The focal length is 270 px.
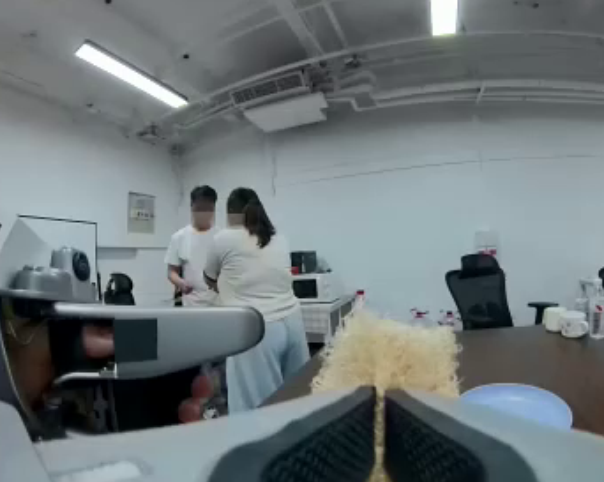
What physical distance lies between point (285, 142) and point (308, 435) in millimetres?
4524

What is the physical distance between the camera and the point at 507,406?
44.2 cm

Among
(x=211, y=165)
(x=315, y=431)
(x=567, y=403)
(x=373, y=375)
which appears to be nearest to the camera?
(x=315, y=431)

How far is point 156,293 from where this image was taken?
4.41m

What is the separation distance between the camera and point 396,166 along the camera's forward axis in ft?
11.43

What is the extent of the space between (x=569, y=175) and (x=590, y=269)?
4.337 ft

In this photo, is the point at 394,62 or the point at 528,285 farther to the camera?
the point at 394,62

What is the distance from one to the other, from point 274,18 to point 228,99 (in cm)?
150.8

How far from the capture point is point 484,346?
0.84 meters

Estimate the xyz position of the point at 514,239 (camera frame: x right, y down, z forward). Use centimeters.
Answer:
(263.5, -5.2, 268.6)

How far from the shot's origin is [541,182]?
2.60 metres

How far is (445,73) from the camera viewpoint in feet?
9.40

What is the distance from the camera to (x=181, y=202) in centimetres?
504.6

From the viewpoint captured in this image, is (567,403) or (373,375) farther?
(567,403)

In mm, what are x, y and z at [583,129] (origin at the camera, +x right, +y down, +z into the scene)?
(3866, -1722, 2357)

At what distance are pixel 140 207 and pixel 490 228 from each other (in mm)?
5261

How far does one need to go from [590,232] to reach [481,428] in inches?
166.10

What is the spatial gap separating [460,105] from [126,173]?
5.19 metres

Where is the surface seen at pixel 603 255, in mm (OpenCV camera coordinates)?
(3804, 133, 2091)

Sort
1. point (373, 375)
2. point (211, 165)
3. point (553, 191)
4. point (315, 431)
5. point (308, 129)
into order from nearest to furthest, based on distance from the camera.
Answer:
point (315, 431) → point (373, 375) → point (553, 191) → point (308, 129) → point (211, 165)

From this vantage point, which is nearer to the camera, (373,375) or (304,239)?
(373,375)

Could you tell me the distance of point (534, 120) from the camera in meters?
2.71

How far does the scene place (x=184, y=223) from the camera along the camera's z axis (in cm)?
490.7
